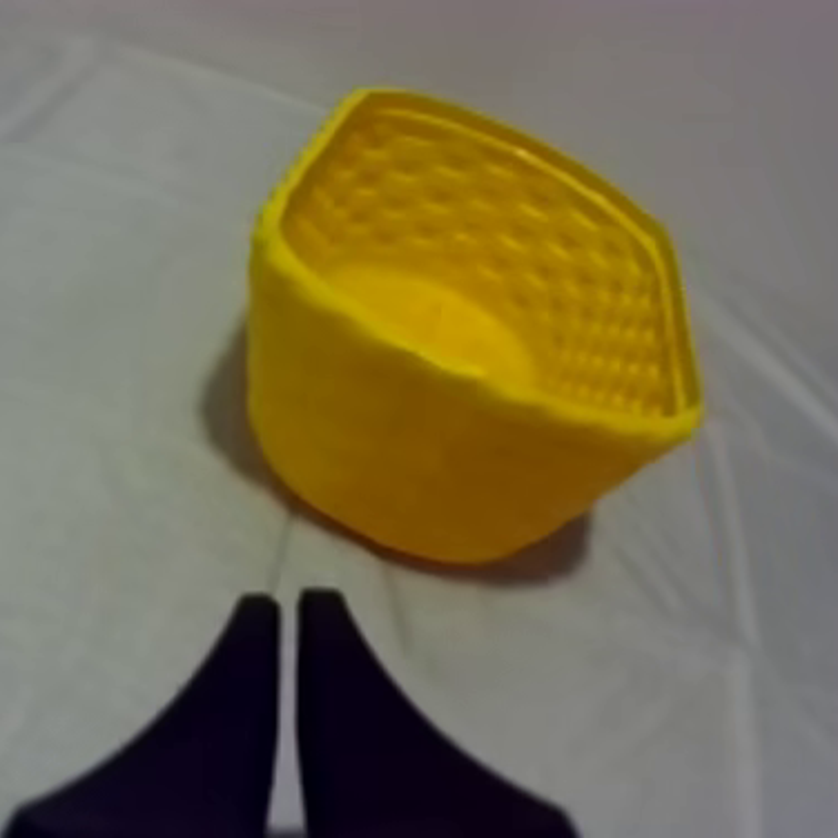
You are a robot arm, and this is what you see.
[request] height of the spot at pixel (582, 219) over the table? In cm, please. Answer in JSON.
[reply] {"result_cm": 7.8}
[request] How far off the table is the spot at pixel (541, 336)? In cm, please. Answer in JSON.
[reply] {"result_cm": 1.6}
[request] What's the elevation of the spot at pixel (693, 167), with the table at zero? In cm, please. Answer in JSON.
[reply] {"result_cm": 6.6}
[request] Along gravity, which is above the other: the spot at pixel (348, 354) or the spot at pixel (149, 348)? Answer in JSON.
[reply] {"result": "spot at pixel (348, 354)"}
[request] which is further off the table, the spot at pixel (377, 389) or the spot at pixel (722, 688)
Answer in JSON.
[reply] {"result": "spot at pixel (377, 389)"}
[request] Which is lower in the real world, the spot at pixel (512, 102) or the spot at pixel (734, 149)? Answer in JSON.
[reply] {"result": "spot at pixel (512, 102)"}
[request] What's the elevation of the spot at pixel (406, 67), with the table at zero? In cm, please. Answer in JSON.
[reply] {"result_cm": 4.6}
